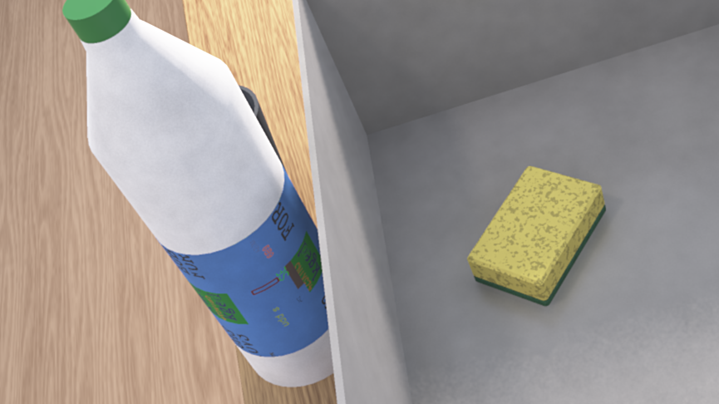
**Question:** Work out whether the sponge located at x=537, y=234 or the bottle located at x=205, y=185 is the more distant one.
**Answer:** sponge

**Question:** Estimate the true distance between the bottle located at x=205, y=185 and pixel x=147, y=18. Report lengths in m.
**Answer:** 2.129

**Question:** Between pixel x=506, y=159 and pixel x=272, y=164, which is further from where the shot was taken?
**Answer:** pixel x=506, y=159

